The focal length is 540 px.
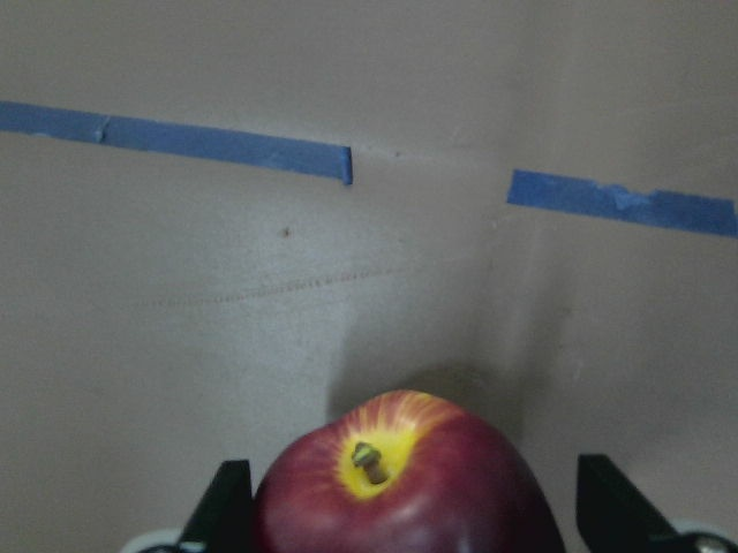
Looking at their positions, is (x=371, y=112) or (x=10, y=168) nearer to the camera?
(x=371, y=112)

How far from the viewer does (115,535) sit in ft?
0.626

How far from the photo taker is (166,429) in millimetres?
182

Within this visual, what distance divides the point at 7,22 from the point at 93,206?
67 millimetres

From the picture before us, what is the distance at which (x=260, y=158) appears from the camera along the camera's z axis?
165 mm

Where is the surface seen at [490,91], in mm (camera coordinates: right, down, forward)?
(34, -53, 151)

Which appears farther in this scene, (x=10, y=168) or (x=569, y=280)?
(x=10, y=168)

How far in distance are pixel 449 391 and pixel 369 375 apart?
2.5 centimetres

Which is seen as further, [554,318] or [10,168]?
[10,168]

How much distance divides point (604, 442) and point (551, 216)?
6.8 cm

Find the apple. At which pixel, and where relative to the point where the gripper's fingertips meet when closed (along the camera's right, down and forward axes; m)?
(397,490), offset (-0.006, -0.008, -0.036)

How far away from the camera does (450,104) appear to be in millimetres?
153

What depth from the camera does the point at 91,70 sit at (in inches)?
6.78

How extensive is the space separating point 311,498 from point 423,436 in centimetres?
3.1

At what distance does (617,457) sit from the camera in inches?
6.14

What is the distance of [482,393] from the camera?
0.161m

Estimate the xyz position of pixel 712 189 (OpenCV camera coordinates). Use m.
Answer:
(0.092, -0.024, 0.143)

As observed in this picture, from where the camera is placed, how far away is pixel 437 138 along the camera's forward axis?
0.155 meters
